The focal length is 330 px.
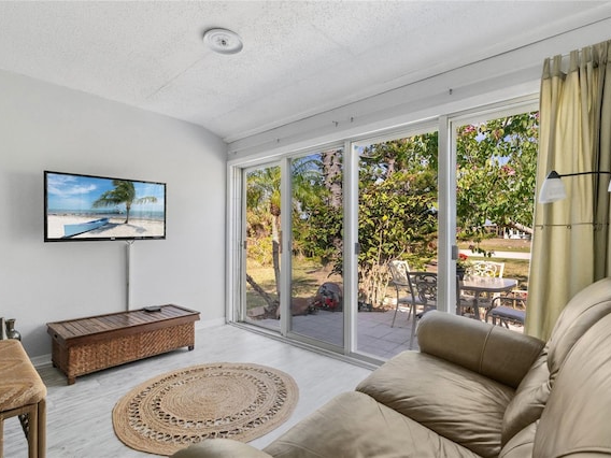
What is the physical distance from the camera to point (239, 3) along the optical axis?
6.30 ft

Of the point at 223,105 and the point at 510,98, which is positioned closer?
the point at 510,98

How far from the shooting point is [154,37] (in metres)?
2.26

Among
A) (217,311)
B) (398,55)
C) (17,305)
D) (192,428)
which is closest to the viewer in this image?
(192,428)

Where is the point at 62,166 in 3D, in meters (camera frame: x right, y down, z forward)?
(-2.25, -0.58, 3.14)

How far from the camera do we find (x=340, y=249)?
331 centimetres

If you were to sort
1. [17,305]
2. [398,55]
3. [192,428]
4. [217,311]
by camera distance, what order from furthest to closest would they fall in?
[217,311]
[17,305]
[398,55]
[192,428]

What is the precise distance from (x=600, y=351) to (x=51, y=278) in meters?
3.80

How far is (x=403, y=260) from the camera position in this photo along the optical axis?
2949mm

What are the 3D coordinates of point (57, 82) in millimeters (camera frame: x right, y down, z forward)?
(-2215, -1314, 3032)

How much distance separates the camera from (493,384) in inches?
62.1

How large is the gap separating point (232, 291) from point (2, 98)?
2937 mm

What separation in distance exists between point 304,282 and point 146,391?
1769mm

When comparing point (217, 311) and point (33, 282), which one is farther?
point (217, 311)

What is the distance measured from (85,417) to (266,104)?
2.94 metres

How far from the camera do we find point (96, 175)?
3308 mm

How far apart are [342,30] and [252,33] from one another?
596mm

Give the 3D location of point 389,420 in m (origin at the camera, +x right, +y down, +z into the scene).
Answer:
(0.34, 0.76, 1.31)

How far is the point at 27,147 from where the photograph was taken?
296 cm

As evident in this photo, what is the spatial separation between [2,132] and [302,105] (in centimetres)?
259

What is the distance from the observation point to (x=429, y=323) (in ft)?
6.37

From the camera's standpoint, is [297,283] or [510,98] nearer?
[510,98]

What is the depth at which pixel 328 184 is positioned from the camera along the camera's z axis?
3.43 metres
